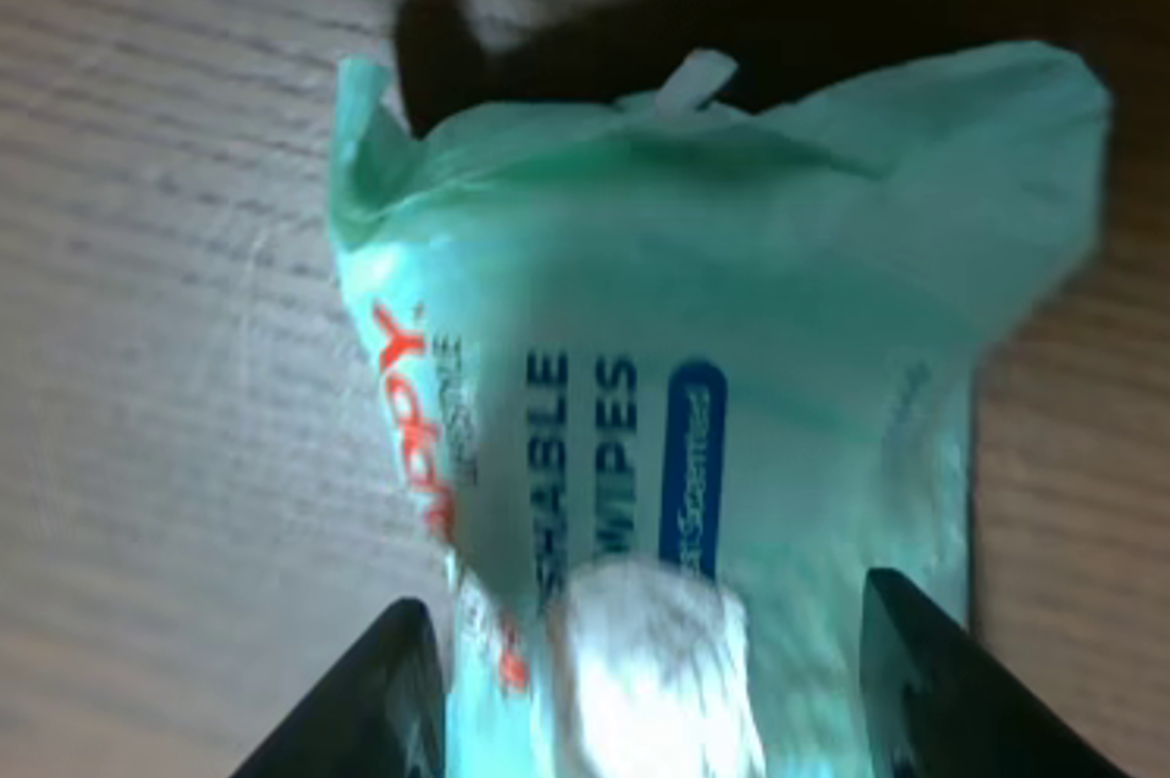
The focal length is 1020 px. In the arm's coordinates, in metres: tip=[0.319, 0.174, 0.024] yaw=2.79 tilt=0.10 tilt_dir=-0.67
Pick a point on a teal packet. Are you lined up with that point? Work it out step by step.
Teal packet: pixel (682, 290)
Going straight down, the gripper lands at: (619, 674)
Error right in the picture ≈ 0.004 m
Error up in the picture ≈ 0.032 m
Picture right, in the arm's axes = (cos(yaw), sin(yaw)) = (cos(2.79), sin(2.79)) = (-0.939, 0.344)
Picture up, in the arm's axes = (-sin(yaw), cos(yaw)) = (-0.344, -0.939)
Move = error right * picture right + error up * picture up = 0.004 * (-0.939, 0.344) + 0.032 * (-0.344, -0.939) = (-0.015, -0.029) m
New position = tip + move = (0.319, 0.174) + (-0.015, -0.029) = (0.304, 0.145) m
Length of the move = sqrt((-0.015)^2 + (-0.029)^2) = 0.033 m
Lined up (within 0.02 m)? 0.033 >= 0.02, so no
